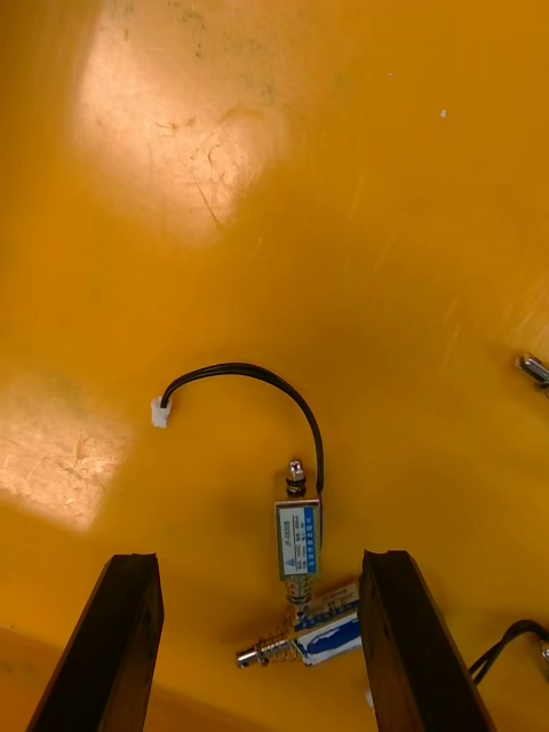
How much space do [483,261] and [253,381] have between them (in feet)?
0.242

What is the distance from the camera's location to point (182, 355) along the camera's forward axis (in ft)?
0.436

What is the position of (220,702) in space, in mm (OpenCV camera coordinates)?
(-17, 136, 173)

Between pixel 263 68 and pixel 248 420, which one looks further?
pixel 248 420

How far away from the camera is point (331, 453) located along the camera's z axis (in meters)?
0.142

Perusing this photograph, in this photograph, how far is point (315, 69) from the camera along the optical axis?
0.365ft

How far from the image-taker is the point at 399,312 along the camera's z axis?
12.9 cm

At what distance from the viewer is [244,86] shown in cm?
11.2

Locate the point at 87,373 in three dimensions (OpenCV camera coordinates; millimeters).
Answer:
(-53, 6, 134)

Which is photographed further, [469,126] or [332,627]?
[332,627]

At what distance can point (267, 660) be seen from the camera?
0.159 meters

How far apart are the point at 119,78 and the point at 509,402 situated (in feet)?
0.465

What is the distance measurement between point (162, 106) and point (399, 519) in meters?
0.142

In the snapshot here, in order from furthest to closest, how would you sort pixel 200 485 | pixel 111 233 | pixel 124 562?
pixel 200 485 > pixel 111 233 > pixel 124 562

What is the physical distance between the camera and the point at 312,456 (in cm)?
14.3

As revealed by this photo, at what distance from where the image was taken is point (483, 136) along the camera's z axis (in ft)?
0.381

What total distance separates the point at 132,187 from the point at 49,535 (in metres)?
0.117

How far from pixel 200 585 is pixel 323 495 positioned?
0.055 m

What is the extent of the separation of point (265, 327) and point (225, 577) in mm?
90

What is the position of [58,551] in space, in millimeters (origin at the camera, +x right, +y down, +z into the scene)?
(-70, 68, 153)

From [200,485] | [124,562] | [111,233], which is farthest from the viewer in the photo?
[200,485]

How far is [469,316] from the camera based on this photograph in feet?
0.426
